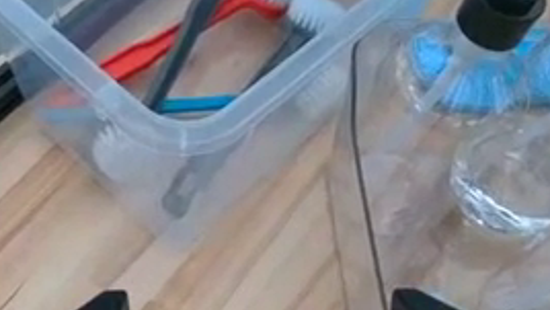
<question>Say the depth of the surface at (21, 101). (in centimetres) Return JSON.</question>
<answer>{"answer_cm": 43.1}</answer>
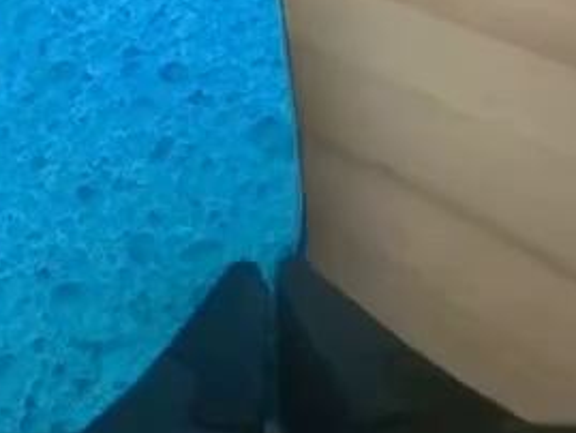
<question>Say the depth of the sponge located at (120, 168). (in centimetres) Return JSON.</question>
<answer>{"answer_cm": 11.6}</answer>
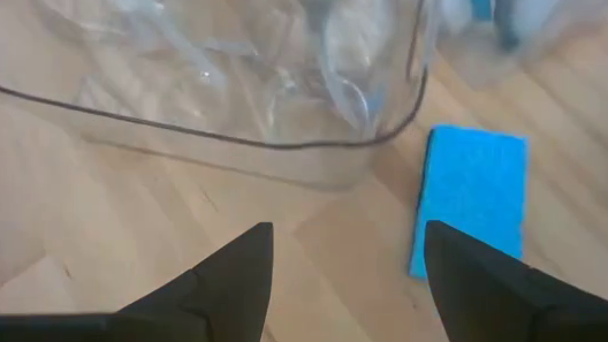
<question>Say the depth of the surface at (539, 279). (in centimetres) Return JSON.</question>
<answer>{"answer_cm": 6.9}</answer>
